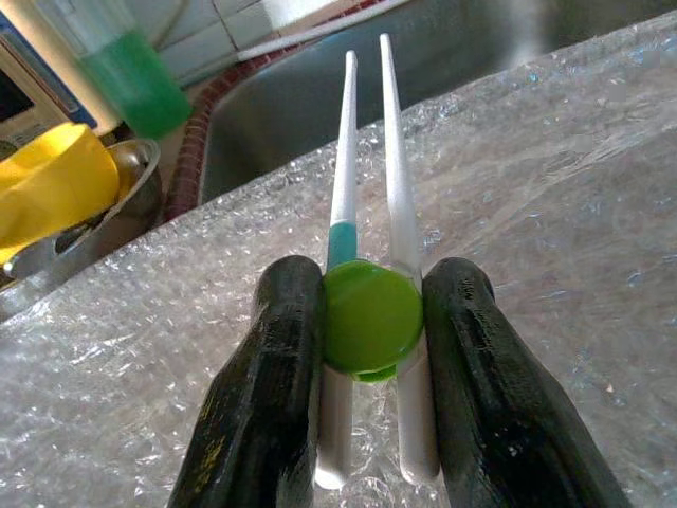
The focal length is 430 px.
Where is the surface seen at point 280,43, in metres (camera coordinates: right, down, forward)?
(-0.064, -0.220, 0.448)

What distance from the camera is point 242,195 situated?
7.65 inches

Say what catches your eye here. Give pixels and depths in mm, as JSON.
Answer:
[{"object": "round green cap", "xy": [373, 315], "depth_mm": 89}, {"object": "chopsticks", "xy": [345, 182], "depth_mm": 127}]

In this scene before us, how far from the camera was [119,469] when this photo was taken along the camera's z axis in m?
0.128

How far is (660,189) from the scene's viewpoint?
0.382 ft

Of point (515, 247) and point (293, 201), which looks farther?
point (293, 201)

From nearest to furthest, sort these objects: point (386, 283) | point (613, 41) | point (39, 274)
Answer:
1. point (386, 283)
2. point (613, 41)
3. point (39, 274)

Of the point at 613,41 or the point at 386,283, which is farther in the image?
the point at 613,41

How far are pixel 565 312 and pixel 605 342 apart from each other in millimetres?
11

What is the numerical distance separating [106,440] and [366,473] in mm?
91

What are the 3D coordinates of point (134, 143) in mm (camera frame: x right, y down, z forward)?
(-143, -76, 294)

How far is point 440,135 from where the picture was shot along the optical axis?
0.168 m

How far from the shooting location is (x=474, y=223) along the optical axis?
134 millimetres

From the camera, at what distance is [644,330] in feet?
0.319

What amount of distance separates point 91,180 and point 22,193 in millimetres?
38

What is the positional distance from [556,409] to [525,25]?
1.661 feet

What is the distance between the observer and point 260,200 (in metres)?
0.192

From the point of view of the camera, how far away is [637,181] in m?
0.121
